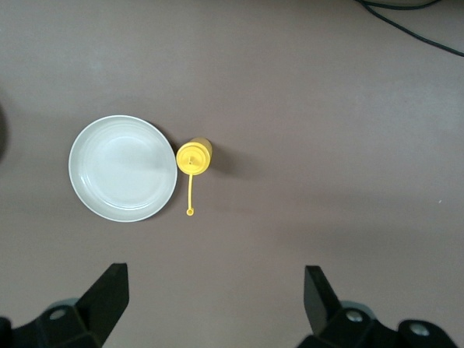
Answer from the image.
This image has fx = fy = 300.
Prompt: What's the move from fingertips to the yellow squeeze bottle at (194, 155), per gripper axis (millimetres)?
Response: left: 49 mm, then up: 40 mm, then forward: 261 mm

